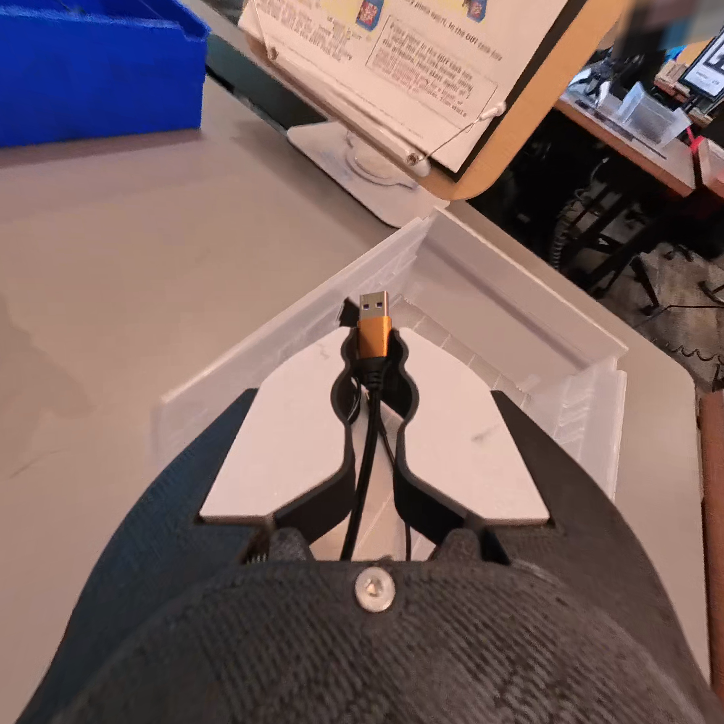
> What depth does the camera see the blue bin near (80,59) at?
Roughly 294 millimeters from the viewpoint.
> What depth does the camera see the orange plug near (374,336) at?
Roughly 134 millimeters from the viewpoint.
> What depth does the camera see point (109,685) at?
Roughly 43 millimeters from the viewpoint.
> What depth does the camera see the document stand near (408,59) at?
Roughly 322 millimeters from the viewpoint.
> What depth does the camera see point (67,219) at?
Roughly 294 millimeters from the viewpoint.
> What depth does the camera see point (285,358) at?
Roughly 220 millimeters from the viewpoint.
